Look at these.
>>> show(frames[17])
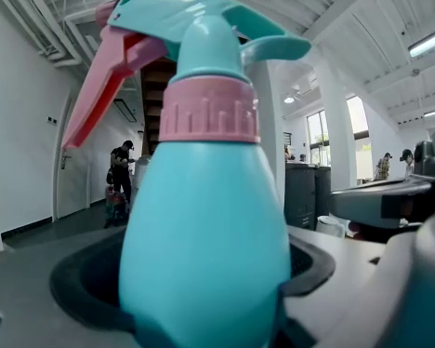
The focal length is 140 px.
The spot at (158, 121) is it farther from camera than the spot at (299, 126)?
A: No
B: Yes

A

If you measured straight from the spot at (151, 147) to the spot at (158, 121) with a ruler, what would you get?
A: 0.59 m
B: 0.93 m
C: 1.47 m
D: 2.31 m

A

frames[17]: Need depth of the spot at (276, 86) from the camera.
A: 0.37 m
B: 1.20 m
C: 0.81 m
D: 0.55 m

B

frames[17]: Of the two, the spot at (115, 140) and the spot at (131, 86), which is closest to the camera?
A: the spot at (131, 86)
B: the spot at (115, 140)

A

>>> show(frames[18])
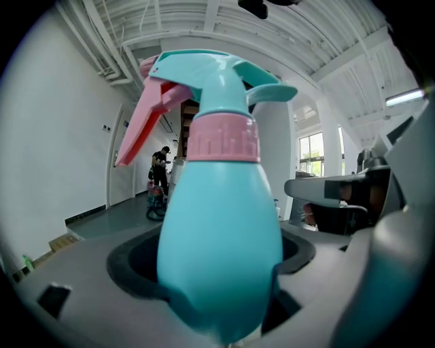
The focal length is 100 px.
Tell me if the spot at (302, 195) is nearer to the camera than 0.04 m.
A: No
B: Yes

A

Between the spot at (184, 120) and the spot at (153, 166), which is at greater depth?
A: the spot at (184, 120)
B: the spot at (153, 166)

B

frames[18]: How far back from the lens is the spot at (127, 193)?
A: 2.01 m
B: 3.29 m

A

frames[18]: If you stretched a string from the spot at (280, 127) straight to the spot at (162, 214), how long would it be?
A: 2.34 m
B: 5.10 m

A

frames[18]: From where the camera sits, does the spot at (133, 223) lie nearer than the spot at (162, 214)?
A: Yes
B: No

A

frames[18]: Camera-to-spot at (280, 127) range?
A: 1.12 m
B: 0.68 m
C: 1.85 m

A

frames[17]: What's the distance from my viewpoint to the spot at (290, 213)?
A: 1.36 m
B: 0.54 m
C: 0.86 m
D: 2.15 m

A

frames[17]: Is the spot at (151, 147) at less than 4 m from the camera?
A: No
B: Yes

B

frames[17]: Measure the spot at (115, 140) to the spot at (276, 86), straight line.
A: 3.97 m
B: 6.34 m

A

